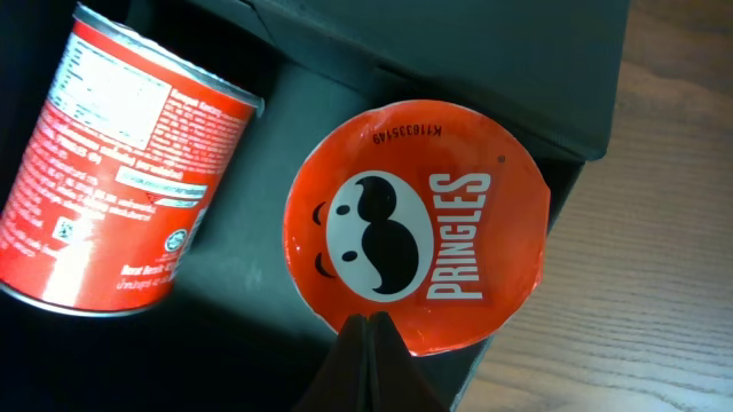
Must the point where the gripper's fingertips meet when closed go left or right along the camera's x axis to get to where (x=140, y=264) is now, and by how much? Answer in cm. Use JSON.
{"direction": "left", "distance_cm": 8.5}

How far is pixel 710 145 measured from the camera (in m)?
0.207

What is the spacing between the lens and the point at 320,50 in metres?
0.136

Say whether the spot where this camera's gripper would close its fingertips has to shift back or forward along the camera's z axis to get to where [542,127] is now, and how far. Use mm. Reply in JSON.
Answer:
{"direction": "forward", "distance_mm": 23}

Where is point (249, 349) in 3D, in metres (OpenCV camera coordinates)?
(-0.065, 0.084, 0.213)

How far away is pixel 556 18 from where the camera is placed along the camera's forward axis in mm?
114

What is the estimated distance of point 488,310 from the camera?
0.094 meters

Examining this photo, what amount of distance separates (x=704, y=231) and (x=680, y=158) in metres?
0.049

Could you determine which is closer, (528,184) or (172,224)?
(528,184)

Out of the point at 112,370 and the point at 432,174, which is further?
the point at 112,370

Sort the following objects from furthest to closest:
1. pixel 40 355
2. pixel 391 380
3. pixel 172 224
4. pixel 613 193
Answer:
pixel 613 193 > pixel 40 355 > pixel 172 224 > pixel 391 380

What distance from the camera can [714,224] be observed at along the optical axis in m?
0.216

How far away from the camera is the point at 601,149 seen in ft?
0.392

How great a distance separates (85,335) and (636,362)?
31.8cm

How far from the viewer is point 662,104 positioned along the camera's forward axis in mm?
201

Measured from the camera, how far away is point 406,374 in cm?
6.3

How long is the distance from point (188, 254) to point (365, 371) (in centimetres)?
16.0

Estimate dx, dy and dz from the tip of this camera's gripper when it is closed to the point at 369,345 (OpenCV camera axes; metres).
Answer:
(0.001, -0.006, -0.019)

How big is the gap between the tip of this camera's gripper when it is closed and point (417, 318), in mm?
15

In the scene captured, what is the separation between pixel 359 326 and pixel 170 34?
173 millimetres

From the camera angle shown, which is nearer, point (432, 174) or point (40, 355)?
point (432, 174)

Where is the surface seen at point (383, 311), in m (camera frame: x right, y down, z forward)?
(0.005, 0.026, 0.091)

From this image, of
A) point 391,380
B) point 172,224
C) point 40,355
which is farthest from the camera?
point 40,355

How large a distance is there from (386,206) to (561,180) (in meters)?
0.073

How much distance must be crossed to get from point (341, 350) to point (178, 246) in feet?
0.362

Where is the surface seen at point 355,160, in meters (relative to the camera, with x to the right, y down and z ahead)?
(-0.002, -0.011, 0.093)

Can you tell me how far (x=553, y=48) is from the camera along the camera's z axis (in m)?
0.115
